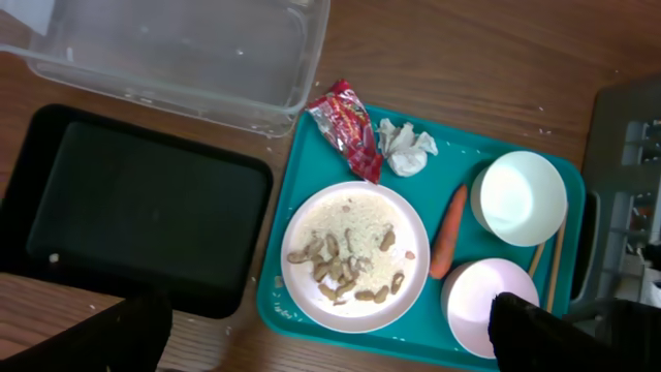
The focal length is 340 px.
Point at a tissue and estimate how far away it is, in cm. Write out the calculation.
Position in the image: (406, 148)
Opposite edges: (380, 122), (424, 166)
Size in the image = sqrt((424 - 380)^2 + (166 - 122)^2) = 62 px
Actual size ≈ 8.1 cm
Distance from the camera = focal length * actual size / size in the image = 340 * 8.1 / 62 = 44.4 cm
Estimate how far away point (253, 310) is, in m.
0.416
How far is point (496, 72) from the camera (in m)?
0.478
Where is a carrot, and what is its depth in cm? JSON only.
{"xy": [448, 233], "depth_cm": 42.9}
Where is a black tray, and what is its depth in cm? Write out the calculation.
Position in the image: (145, 207)
Opposite edges: (110, 294), (153, 131)
Size in the image = sqrt((153 - 110)^2 + (294 - 131)^2) = 169 px
Actual size ≈ 20.0 cm
Distance from the camera = focal length * actual size / size in the image = 340 * 20.0 / 169 = 40.2 cm
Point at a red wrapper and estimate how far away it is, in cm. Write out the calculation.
Position in the image: (346, 130)
Opposite edges: (325, 94), (379, 171)
Size in the image = sqrt((379 - 325)^2 + (171 - 94)^2) = 94 px
Actual size ≈ 11.6 cm
Distance from the camera = focal length * actual size / size in the image = 340 * 11.6 / 94 = 42.0 cm
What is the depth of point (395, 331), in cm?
43.5
